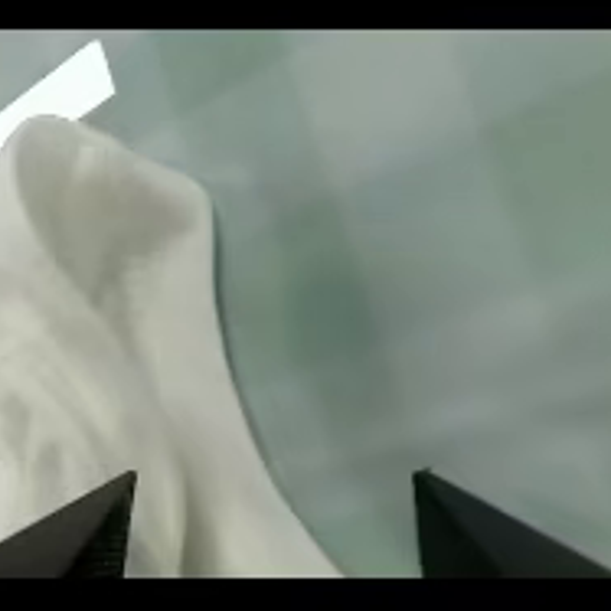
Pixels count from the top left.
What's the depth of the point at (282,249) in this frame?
Roughly 20.1 cm.

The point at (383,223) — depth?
That's 18.6 cm.

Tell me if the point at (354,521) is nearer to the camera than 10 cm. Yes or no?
No.

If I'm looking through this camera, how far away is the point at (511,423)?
Close to 17.2 cm.

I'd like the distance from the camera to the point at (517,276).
The camera is 17.2 cm from the point at (517,276).

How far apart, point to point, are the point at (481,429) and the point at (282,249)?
Roughly 6.9 cm in a straight line.

